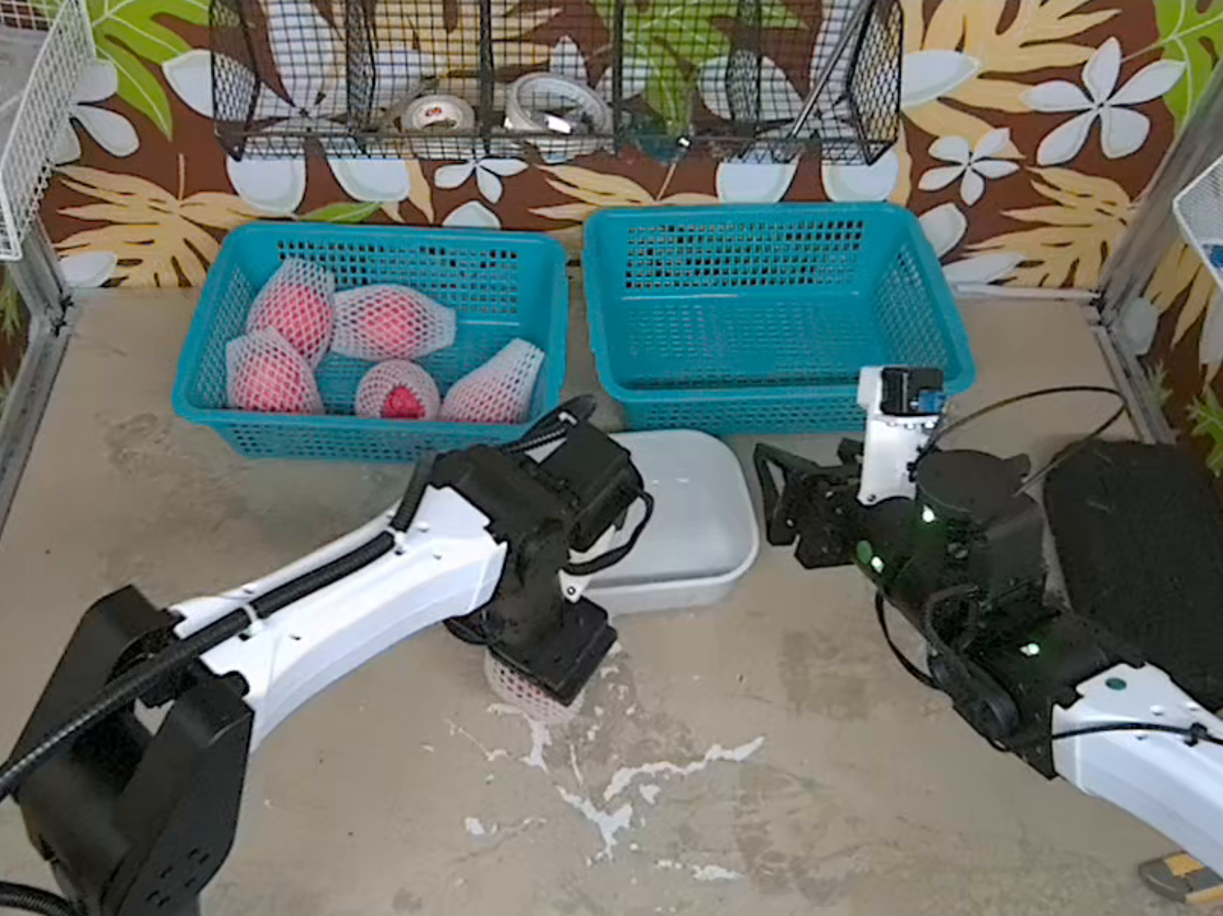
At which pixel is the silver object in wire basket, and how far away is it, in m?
(556, 101), 1.008 m
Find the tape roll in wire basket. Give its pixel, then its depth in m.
(429, 111), 0.980 m
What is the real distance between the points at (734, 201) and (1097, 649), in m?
0.682
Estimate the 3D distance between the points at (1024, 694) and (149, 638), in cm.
45.0
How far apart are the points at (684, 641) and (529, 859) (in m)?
0.225
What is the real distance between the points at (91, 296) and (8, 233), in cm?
45.9
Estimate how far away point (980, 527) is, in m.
0.609
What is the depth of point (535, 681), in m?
0.759
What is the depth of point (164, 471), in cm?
108.9
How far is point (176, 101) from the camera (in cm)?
106.9
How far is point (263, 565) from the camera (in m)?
1.021
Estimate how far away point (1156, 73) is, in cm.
105.3
